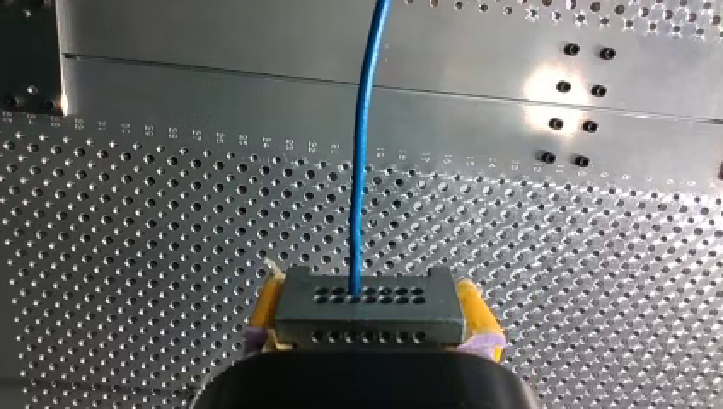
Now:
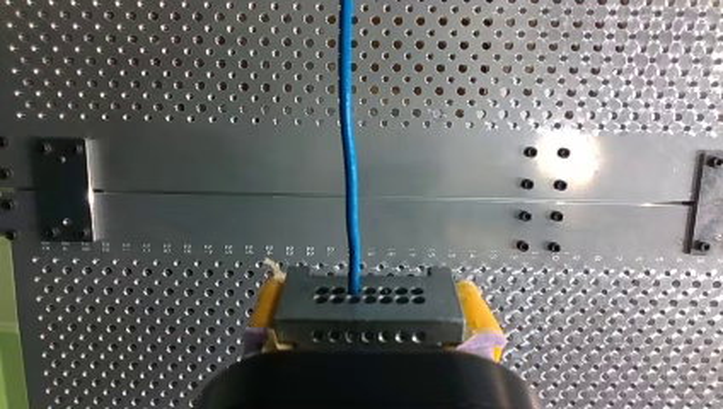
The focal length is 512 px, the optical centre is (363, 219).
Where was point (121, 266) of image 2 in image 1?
[96, 148]
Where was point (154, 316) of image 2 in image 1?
[133, 207]
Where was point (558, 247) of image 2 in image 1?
[586, 162]
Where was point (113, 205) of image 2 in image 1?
[87, 74]
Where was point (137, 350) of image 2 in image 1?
[113, 243]
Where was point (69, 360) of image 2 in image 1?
[35, 250]
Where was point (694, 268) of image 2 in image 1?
out of view
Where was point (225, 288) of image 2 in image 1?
[215, 182]
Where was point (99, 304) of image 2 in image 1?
[71, 189]
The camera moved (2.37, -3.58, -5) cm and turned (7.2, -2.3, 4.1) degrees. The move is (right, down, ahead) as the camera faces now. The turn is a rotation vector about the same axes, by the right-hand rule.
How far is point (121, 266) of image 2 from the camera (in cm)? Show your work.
Match in image 1: (96, 148)
Lens distortion: small
Without the rotation = (96, 148) rotated by (-7.2, 2.3, -4.1) degrees = (121, 231)
Disparity in y = 231 − 266 = -35 px
Pixels from centre = 231 − 219 = 12 px
Depth = (focal length × move down − pixels from centre × move ahead) / disparity = (512 × (-3.58) − 12 × (-5)) / (-35) = (-1832.96 − (-60)) / (-35) = -1772.96 / (-35) = 50.7 cm
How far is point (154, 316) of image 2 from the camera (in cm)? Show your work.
Match in image 1: (133, 207)
Lens distortion: small
Without the rotation = (133, 207) rotated by (-7.2, 2.3, -4.1) degrees = (158, 287)
Disparity in y = 287 − 316 = -29 px
Pixels from centre = 287 − 219 = 68 px
Depth = (focal length × move down − pixels from centre × move ahead) / disparity = (512 × (-3.58) − 68 × (-5)) / (-29) = (-1832.96 − (-340)) / (-29) = -1492.96 / (-29) = 51.5 cm
